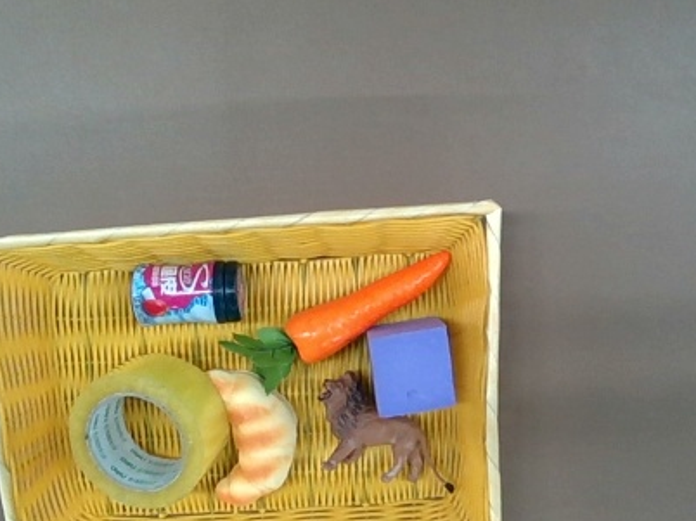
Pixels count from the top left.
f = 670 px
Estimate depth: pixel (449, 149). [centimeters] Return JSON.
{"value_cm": 53.3}
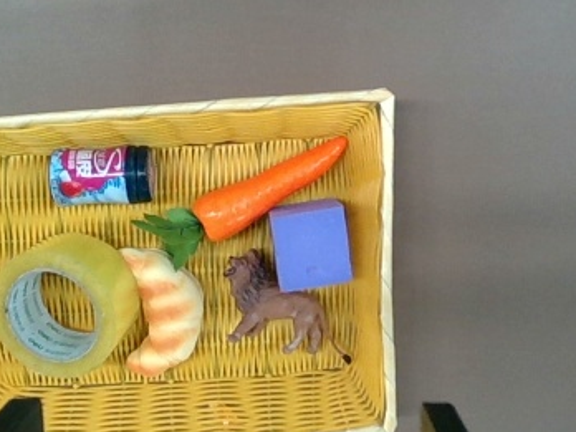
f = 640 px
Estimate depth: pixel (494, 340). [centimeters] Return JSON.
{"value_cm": 59.6}
